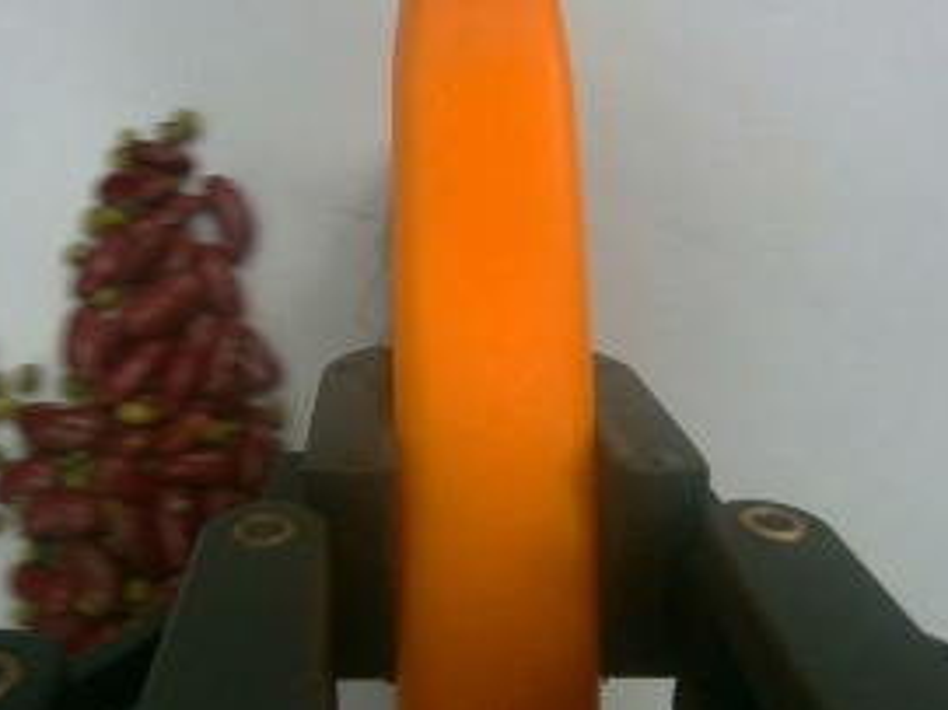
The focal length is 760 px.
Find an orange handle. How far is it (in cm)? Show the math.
Pixel: (494, 414)
Edges: (395, 420), (591, 419)
Size in pixels = sqrt((591 - 395)^2 + (420 - 419)^2) = 196 px
Physical size ≈ 1.9 cm
Depth = focal length * physical size / size in pixels = 760 * 1.9 / 196 = 7.4 cm
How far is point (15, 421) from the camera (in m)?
0.14
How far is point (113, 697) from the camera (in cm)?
6.5
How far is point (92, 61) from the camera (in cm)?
15.2
